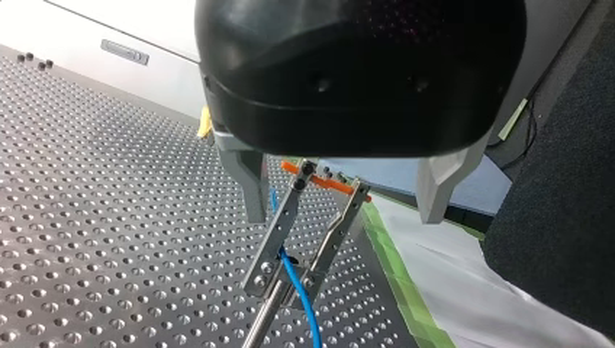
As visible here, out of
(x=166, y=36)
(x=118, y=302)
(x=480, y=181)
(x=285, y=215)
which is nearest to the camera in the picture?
(x=285, y=215)

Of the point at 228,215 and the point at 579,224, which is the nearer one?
the point at 228,215

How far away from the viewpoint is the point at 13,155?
412 millimetres

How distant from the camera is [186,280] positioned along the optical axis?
1.149ft

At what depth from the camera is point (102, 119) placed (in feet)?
1.946

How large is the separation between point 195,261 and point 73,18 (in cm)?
103.3

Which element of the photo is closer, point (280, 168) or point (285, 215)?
point (285, 215)

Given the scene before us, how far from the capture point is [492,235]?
0.843 meters

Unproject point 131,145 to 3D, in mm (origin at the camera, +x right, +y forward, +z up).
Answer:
(-226, 552, 52)

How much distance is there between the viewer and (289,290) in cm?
18.9

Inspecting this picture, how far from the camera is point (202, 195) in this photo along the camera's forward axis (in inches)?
20.00

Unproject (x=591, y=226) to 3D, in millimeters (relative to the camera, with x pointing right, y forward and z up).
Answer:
(441, 701, -62)

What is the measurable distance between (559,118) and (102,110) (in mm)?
759

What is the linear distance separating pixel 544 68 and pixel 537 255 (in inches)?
27.04

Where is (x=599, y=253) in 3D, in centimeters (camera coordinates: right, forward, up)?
(44.7, 68.8, -10.2)

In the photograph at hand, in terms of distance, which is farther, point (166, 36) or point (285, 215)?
point (166, 36)

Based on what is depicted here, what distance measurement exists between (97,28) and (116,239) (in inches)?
39.02

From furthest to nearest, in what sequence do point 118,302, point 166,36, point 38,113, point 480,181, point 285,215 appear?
point 166,36 → point 480,181 → point 38,113 → point 118,302 → point 285,215

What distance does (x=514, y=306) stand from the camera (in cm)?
65.8

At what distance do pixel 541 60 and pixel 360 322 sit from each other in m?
1.106

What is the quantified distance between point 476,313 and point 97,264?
0.434 meters

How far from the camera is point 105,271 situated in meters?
0.320

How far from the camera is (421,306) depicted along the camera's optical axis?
485 mm
